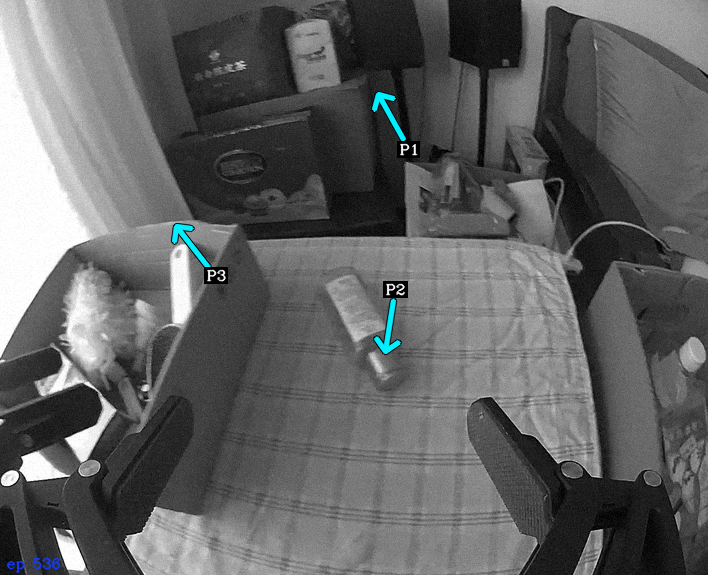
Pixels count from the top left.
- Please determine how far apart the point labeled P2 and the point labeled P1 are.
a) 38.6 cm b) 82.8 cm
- b
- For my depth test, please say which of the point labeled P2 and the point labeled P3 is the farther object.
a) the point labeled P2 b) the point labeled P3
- b
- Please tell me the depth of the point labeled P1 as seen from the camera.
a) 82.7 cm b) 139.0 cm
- a
